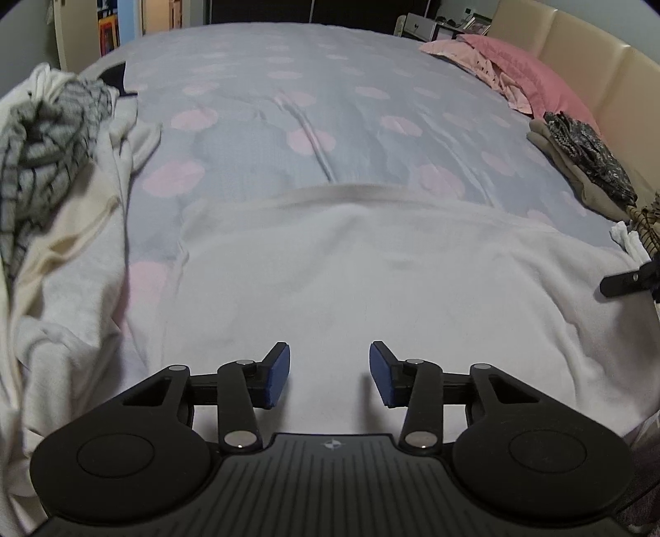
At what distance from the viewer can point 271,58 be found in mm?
636

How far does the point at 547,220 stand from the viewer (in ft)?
1.26

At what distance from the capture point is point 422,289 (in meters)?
0.26

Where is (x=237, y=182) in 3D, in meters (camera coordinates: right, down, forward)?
(-0.101, -0.098, 0.307)

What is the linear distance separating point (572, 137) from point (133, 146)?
2.642 ft

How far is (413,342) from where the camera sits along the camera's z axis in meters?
0.23

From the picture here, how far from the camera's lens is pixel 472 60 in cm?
94.4

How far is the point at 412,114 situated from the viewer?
0.51 meters

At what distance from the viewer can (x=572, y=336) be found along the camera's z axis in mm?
246

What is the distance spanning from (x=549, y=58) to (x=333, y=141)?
1.53 m

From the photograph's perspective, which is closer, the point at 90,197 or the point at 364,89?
the point at 90,197

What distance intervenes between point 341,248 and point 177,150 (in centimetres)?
25.4

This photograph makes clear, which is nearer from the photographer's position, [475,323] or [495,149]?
[475,323]

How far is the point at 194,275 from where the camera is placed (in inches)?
9.15

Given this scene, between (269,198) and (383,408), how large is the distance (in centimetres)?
20.6

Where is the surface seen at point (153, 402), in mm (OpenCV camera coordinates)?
(-55, 39, 77)

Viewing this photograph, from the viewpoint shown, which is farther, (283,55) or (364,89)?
(283,55)

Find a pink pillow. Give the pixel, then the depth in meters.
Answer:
(524, 79), 0.760 meters

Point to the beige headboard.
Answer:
(578,46)
